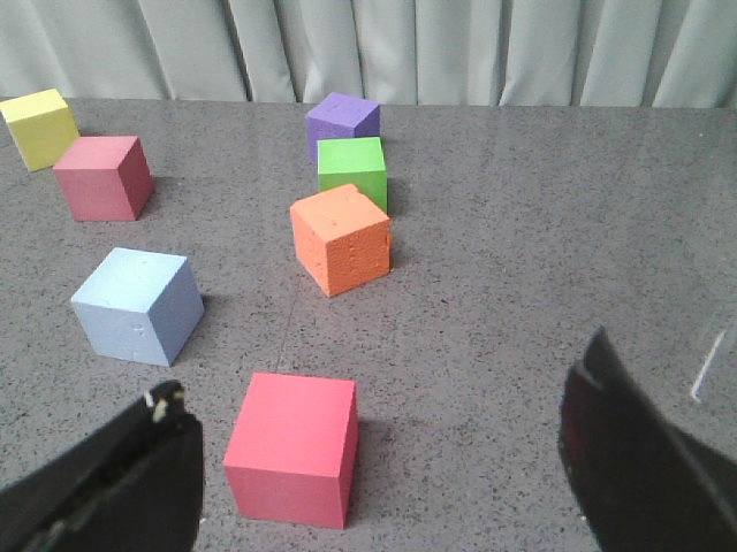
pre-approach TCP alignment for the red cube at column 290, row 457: left by 4.3 centimeters, down by 12.9 centimeters
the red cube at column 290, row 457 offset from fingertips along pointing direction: 14.5 centimeters
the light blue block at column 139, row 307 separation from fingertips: 31.3 centimeters
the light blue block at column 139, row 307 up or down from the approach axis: down
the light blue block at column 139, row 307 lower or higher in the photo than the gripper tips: higher
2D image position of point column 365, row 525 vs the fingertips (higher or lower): lower
